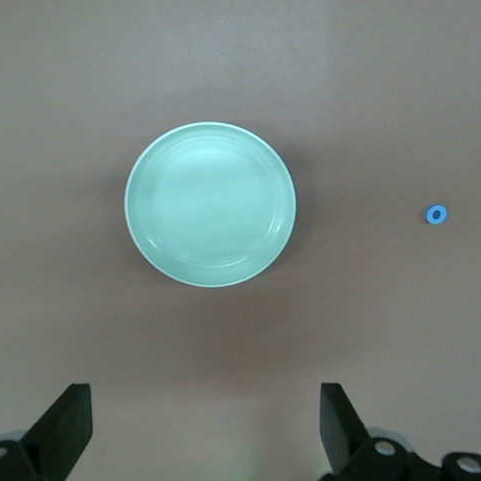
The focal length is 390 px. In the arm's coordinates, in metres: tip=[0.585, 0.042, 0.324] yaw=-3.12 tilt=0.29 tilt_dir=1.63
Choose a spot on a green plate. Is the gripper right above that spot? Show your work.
Green plate: pixel (209, 204)
Spot straight below the gripper: (219, 195)
Offset right in the picture ≈ -0.012 m
Offset up in the picture ≈ -0.012 m
Picture right, in the arm's axes = (cos(yaw), sin(yaw)) = (cos(-3.12), sin(-3.12)) = (-1.000, -0.022)
Picture up, in the arm's axes = (-sin(yaw), cos(yaw)) = (0.022, -1.000)
Move = offset right · picture right + offset up · picture up = -0.012 · (-1.000, -0.022) + (-0.012) · (0.022, -1.000) = (0.012, 0.012) m
Goal = tip + move = (0.585, 0.042) + (0.012, 0.012) = (0.597, 0.054) m
Distance to move = √(0.012² + 0.012²) = 0.017 m
Lined up (within 0.02 m)? 0.017 < 0.02, so yes
